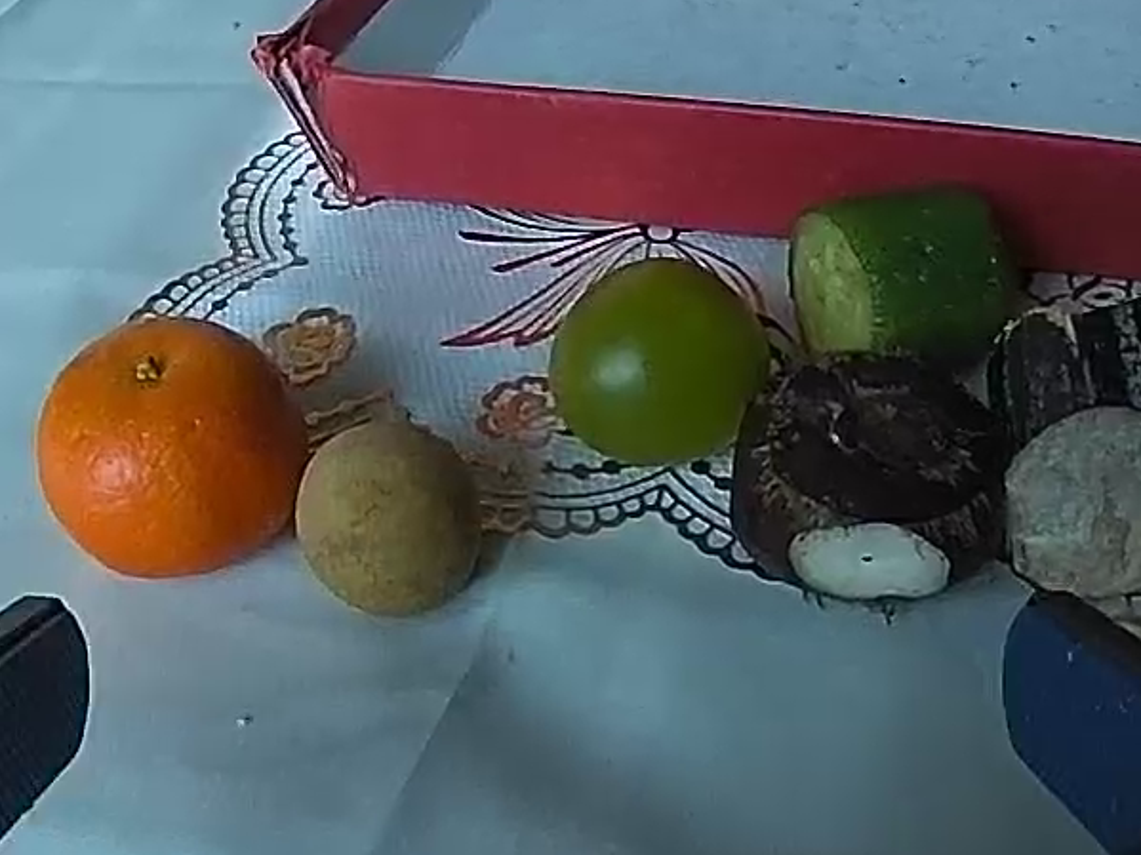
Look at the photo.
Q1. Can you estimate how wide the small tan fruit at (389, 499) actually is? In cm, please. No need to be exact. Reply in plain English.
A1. The physical width of the small tan fruit at (389, 499) comes out to 3cm.

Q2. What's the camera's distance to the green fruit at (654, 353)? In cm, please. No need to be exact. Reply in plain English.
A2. The camera is separated from the green fruit at (654, 353) by 22cm.

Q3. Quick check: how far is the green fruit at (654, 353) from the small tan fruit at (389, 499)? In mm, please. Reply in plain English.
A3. The Euclidean distance from the green fruit at (654, 353) to the small tan fruit at (389, 499) measures 47mm.

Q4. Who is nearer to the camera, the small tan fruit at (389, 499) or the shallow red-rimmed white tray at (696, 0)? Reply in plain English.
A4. Of the small tan fruit at (389, 499) and the shallow red-rimmed white tray at (696, 0), the camera is closer to the small tan fruit.

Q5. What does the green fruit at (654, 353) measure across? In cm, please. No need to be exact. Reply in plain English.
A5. The estimated width of the green fruit at (654, 353) is 3cm.

